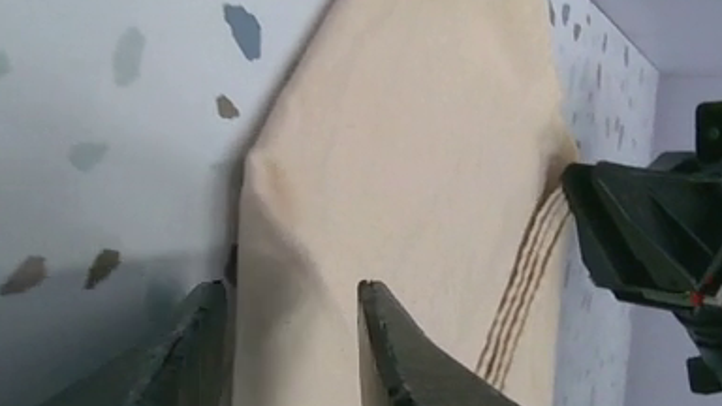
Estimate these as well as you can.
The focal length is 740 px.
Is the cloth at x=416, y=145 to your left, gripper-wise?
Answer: Nope.
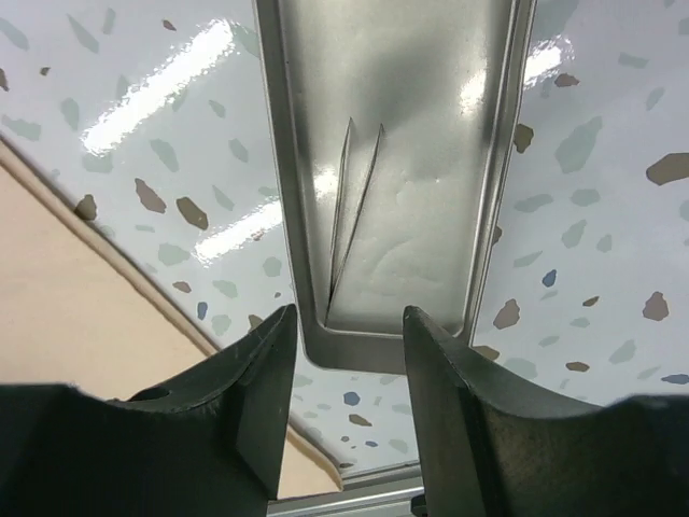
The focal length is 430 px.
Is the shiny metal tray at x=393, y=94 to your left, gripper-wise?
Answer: Nope.
